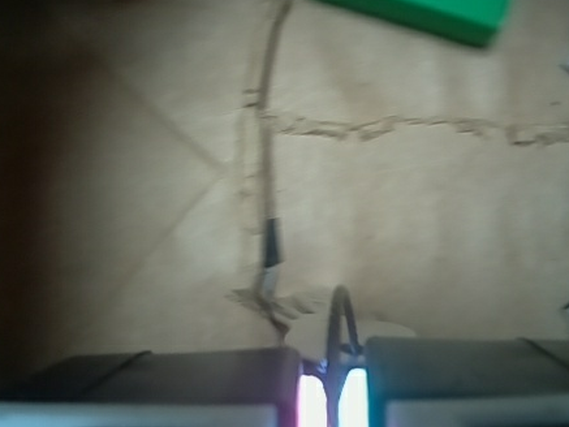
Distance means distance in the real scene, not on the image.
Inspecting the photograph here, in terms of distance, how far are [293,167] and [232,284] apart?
4.0cm

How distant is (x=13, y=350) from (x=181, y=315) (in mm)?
56

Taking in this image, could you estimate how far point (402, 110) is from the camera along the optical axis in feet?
0.424

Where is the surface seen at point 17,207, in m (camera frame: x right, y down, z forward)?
(-0.084, -0.002, 0.136)

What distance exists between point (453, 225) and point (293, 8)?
8.3 centimetres

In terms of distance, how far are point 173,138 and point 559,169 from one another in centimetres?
11.8

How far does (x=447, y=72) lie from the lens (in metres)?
0.128

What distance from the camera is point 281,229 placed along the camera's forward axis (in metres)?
0.130

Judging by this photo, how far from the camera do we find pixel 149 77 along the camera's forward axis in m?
0.134

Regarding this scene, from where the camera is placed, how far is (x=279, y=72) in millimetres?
132

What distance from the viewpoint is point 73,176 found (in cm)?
13.5

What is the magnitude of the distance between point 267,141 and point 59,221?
69 mm

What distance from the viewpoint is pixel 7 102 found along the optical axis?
13.7 cm

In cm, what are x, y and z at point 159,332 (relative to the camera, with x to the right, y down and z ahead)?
(-3.8, 3.6, 13.1)

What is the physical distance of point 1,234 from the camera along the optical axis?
136mm

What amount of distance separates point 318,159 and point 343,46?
0.036 metres

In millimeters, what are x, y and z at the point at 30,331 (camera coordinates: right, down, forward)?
(-79, 36, 134)

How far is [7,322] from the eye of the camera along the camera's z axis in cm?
13.4
